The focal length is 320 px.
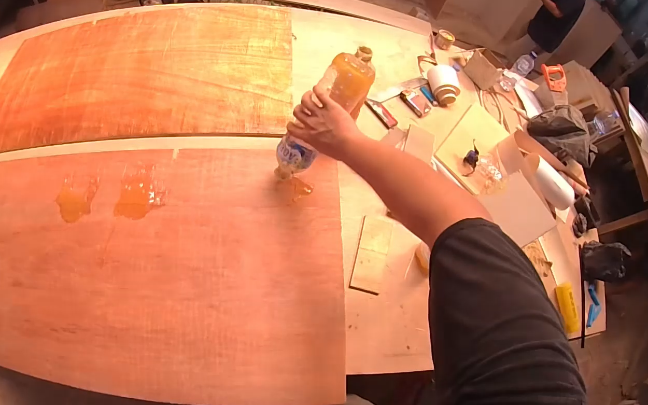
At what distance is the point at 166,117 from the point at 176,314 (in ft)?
1.681

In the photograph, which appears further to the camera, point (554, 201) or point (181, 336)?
point (554, 201)

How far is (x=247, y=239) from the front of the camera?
2.266 ft

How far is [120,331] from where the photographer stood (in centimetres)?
54.8

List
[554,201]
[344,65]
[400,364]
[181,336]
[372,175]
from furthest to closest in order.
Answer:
1. [554,201]
2. [400,364]
3. [181,336]
4. [344,65]
5. [372,175]

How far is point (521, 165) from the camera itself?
87.7cm

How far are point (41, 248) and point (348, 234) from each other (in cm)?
78.3

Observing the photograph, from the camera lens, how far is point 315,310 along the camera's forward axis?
2.194 feet

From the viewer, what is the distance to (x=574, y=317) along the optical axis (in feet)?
2.422

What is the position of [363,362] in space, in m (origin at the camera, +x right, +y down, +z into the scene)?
(0.097, 0.358, 0.654)

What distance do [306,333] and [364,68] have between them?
1.780 feet

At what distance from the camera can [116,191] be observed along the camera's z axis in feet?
2.165

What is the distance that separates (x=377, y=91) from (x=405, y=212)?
673 mm

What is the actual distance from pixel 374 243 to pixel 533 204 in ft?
1.297

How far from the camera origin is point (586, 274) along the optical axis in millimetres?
862

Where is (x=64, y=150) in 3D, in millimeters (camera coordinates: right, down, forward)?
(-713, -173, 666)

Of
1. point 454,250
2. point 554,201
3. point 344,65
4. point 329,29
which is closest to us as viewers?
point 454,250

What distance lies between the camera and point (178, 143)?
2.458ft

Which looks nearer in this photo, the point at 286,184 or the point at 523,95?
the point at 286,184

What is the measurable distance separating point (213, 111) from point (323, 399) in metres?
0.763

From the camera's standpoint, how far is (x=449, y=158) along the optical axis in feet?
2.953

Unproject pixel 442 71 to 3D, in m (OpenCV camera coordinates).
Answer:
(0.419, -0.462, 0.999)

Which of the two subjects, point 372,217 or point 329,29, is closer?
point 372,217
